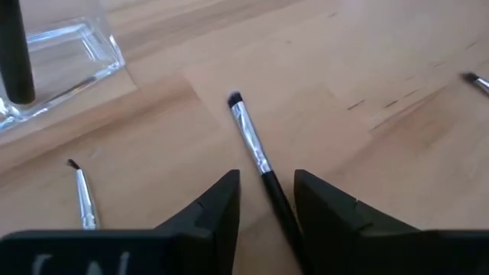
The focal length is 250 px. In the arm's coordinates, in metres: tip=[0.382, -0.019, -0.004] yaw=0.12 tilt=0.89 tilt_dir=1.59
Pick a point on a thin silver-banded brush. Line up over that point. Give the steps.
Thin silver-banded brush: at (256, 156)
Spot straight below the gripper: (268, 183)
Offset right in the picture: about -0.005 m
Offset up in the picture: about 0.014 m
Picture right, in the arm's axes = (cos(yaw), sin(yaw)) = (cos(0.12), sin(0.12)) = (0.993, 0.120)
Picture up, in the arm's axes = (-sin(yaw), cos(yaw)) = (-0.120, 0.993)
Move = offset right * picture right + offset up * picture up = -0.005 * (0.993, 0.120) + 0.014 * (-0.120, 0.993) = (-0.007, 0.013) m
New position = tip + move = (0.382, -0.019) + (-0.007, 0.013) = (0.375, -0.006) m
Distance to move = sqrt((-0.007)^2 + 0.013^2) = 0.015 m
Lined up before the move (within 0.02 m)? 0.015 < 0.02, so yes
